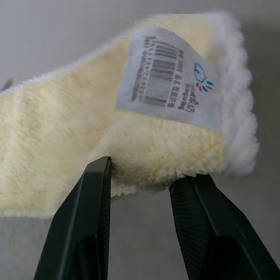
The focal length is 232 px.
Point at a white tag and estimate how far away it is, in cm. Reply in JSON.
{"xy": [171, 79], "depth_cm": 8.3}
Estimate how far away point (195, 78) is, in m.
0.083
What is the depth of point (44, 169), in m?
0.148
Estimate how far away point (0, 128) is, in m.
0.190
